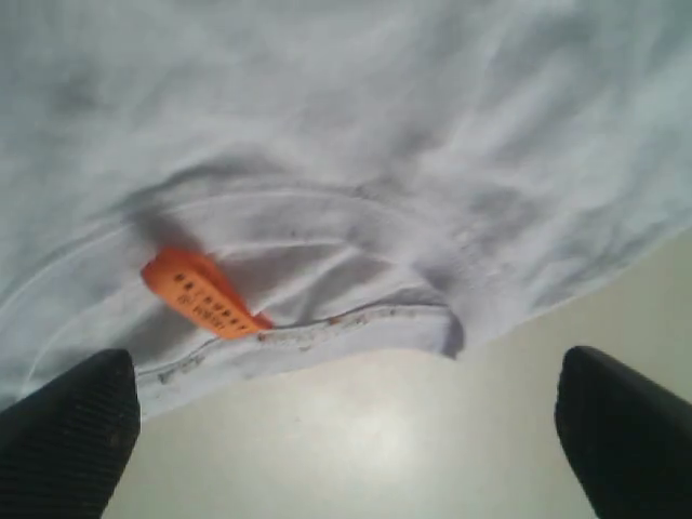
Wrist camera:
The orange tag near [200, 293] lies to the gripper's left.
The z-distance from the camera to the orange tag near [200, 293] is 0.168 meters.
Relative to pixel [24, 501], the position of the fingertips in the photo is higher.
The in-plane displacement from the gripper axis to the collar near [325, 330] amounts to 0.008 meters left and 0.028 meters down.
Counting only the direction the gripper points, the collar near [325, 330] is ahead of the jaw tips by 0.075 meters.
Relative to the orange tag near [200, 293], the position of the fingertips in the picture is lower.
